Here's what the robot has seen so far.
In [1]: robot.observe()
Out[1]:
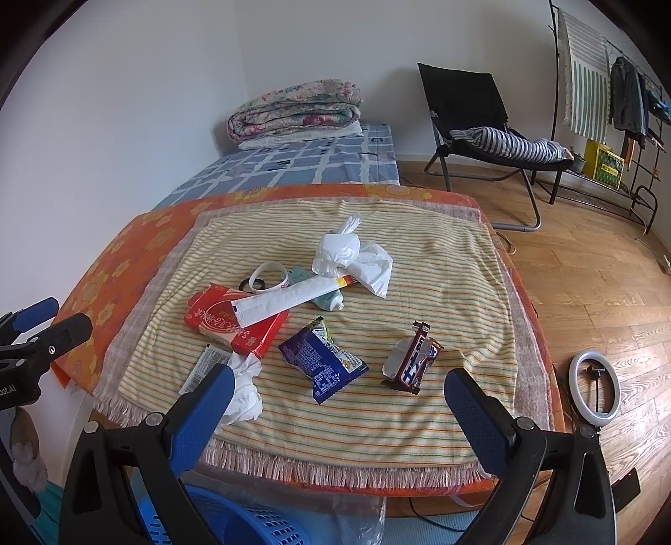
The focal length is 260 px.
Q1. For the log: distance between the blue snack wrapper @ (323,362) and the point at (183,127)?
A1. ~1373 mm.

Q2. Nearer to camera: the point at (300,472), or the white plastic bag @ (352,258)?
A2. The point at (300,472).

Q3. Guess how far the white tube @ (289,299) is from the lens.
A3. ~313 mm.

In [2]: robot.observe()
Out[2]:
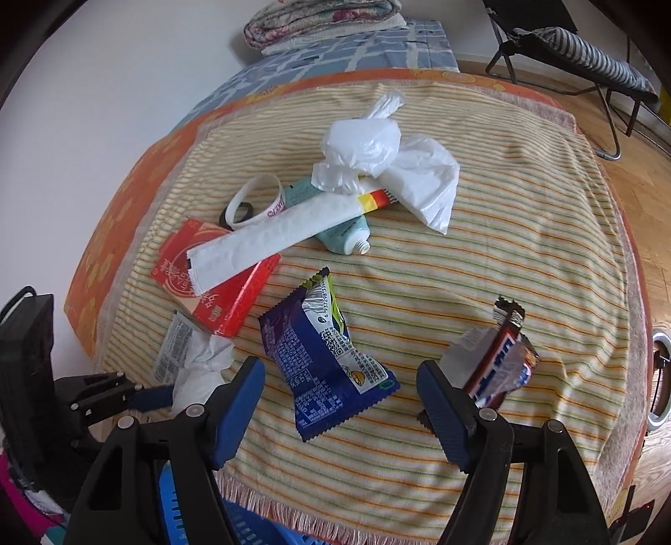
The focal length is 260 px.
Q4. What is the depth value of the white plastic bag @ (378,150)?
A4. ~159 mm.

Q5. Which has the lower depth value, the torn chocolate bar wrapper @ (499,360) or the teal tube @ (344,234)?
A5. The torn chocolate bar wrapper.

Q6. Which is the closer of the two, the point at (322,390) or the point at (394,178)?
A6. The point at (322,390).

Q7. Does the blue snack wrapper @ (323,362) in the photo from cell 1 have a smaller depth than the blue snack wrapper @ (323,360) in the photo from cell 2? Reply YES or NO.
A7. NO.

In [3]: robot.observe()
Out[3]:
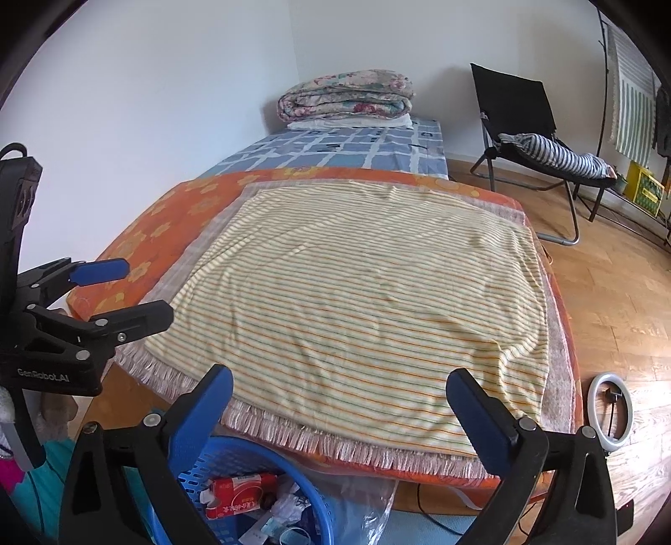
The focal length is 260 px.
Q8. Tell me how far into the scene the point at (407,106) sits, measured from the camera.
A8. ~1043 mm.

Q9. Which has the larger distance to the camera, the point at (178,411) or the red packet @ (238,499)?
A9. The red packet @ (238,499).

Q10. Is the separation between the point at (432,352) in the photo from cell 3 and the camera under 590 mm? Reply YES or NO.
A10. YES.

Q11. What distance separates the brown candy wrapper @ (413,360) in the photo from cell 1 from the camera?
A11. ~254 mm.

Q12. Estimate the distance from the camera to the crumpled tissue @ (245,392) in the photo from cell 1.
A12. ~235 mm.

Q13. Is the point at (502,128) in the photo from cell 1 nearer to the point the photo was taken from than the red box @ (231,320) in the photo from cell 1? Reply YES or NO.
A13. NO.

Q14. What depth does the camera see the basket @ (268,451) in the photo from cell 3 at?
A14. ~253 mm.

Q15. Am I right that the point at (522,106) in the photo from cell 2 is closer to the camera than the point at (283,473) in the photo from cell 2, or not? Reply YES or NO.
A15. NO.

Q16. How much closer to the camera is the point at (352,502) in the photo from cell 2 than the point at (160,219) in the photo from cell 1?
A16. 554 mm.

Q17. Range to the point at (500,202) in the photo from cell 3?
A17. ~524 mm.

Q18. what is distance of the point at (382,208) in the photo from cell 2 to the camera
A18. ~198 mm.

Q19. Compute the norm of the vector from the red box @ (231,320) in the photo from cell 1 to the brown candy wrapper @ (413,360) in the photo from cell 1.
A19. ~226 mm.

